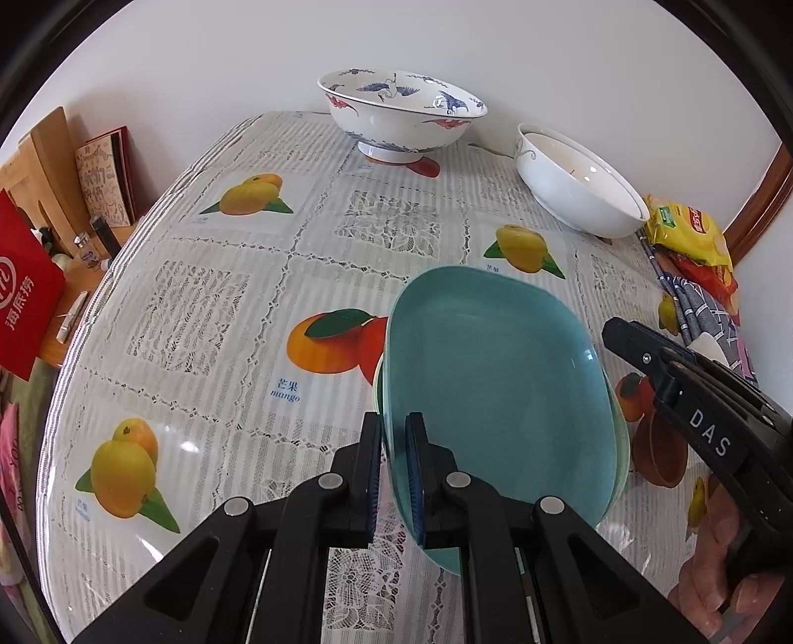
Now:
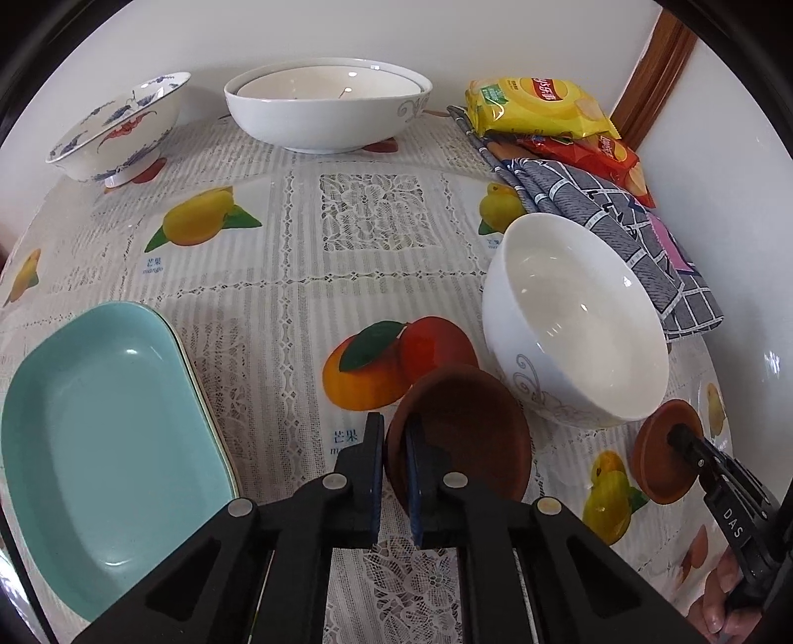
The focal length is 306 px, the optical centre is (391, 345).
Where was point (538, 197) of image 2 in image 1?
[688, 311]
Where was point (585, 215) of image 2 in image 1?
[713, 332]
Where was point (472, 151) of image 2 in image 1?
[646, 257]
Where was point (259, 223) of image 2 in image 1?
[563, 276]
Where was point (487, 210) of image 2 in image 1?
[662, 311]
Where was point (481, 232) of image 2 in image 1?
[660, 327]
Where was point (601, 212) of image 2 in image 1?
[721, 332]
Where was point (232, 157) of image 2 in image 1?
[511, 198]
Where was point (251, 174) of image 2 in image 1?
[538, 226]
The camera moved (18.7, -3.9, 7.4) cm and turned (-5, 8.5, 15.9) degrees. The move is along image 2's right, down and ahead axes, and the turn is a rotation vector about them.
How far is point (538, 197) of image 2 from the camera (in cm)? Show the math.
In image 1: (688, 311)
Lens distortion: too large to triangulate
Estimated depth ≈ 21.6 cm
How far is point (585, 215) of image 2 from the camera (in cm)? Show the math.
In image 1: (713, 332)
Lens distortion: too large to triangulate
Estimated depth ≈ 18.1 cm
